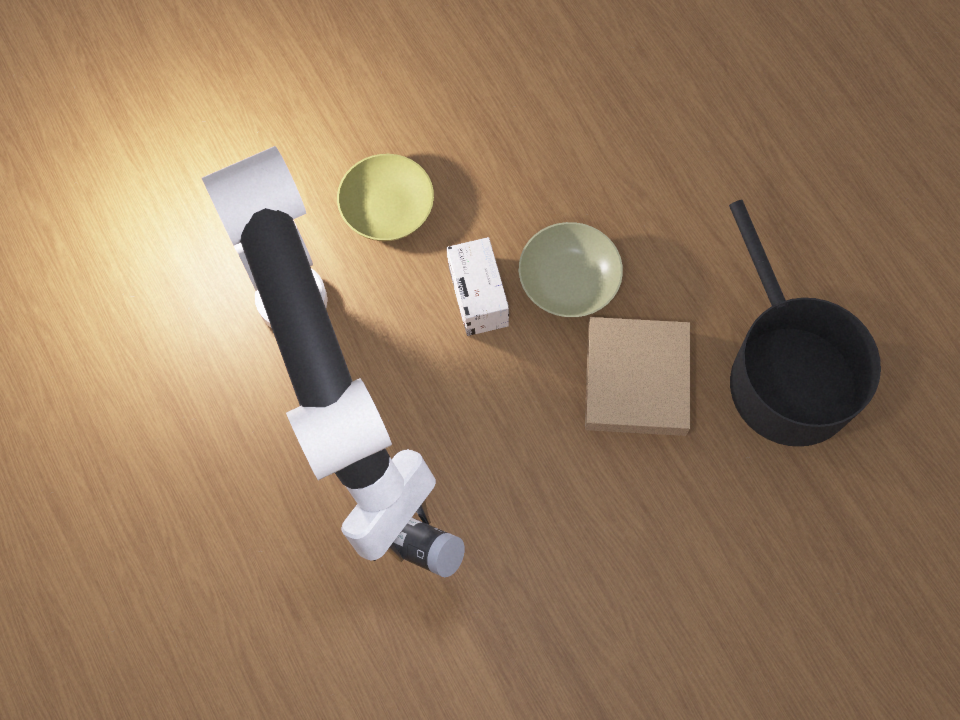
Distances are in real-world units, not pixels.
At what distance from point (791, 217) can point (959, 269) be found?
27.6 cm

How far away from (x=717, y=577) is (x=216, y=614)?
732 millimetres

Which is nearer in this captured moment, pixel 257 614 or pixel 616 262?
pixel 257 614

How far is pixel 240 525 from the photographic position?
5.795 feet

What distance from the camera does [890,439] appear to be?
1.800 meters

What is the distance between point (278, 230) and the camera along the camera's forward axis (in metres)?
1.322

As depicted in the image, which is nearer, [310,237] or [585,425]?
[585,425]

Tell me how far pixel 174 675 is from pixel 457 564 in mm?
511

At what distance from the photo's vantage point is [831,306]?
175.8 centimetres

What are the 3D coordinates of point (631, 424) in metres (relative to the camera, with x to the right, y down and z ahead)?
(0.227, 0.096, 1.771)

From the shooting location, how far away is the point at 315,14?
6.803ft

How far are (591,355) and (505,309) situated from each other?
0.149m

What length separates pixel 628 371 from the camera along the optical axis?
1800 millimetres

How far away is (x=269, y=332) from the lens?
187.1cm

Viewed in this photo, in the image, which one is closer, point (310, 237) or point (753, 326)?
point (753, 326)

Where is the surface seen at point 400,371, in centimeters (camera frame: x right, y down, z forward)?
(-12.4, 1.8, 184.6)

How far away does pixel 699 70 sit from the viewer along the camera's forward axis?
2.026m
